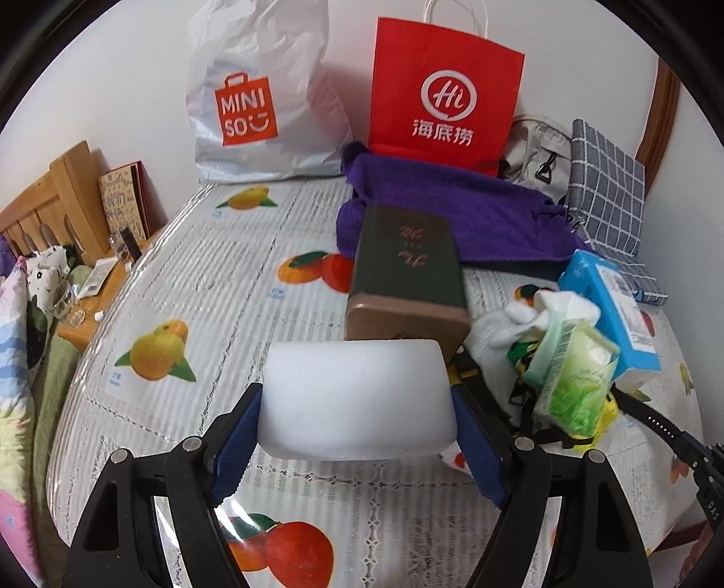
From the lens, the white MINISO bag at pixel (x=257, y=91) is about 240 mm away.
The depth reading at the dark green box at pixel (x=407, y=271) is 183 mm.
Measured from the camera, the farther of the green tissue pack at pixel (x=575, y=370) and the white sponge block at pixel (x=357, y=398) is the green tissue pack.
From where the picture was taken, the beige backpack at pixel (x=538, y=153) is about 359 mm away.
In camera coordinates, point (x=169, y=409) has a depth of 166 mm.
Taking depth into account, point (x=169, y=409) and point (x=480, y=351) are 256 mm apart.
